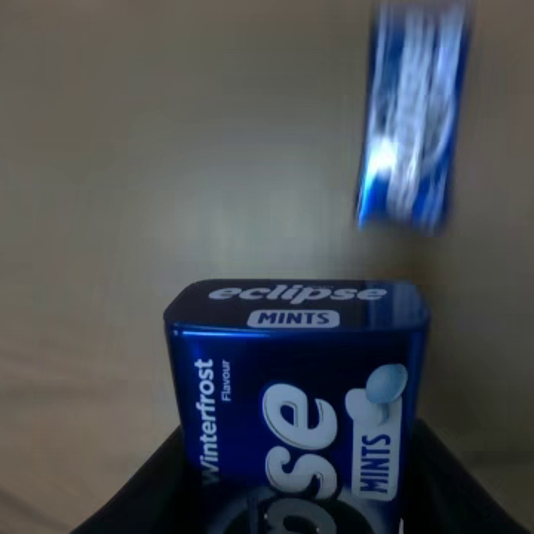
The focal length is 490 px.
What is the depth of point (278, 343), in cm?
6.2
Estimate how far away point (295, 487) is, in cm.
6.9
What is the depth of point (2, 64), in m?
0.23
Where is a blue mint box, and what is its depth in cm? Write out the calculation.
Pixel: (295, 350)
Edge pixels: (178, 407), (414, 407)
Size in the image = 414 − 178 = 236 px
True size ≈ 3.2 cm
Distance from the camera = focal length × true size / size in the image = 490 × 3.2 / 236 = 6.6 cm
